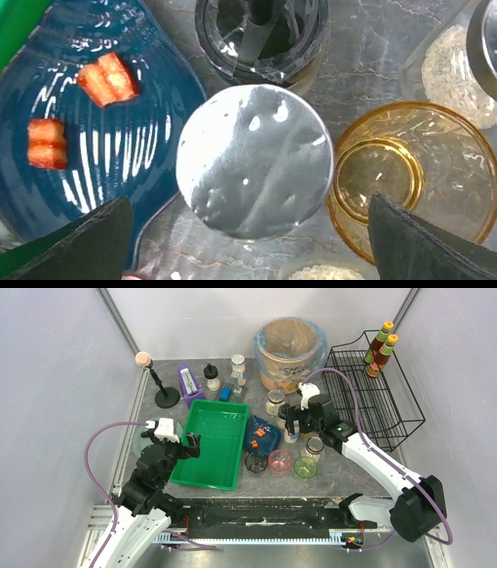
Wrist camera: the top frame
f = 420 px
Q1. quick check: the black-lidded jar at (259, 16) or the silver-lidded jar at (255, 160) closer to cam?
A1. The silver-lidded jar

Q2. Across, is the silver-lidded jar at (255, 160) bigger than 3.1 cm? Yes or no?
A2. Yes

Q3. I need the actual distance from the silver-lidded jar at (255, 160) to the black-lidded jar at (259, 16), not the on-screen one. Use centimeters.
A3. 6.8 cm

